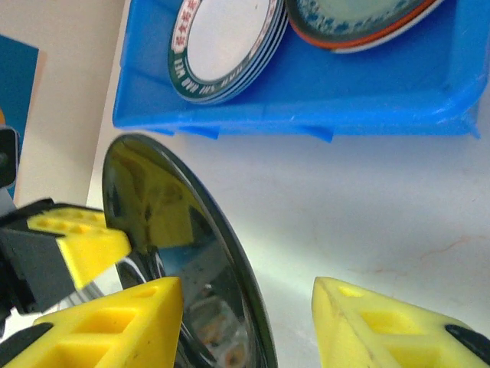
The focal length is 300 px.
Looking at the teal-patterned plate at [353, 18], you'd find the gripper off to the left in this shot.
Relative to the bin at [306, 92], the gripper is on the left.
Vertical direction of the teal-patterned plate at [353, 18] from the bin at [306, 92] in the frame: up
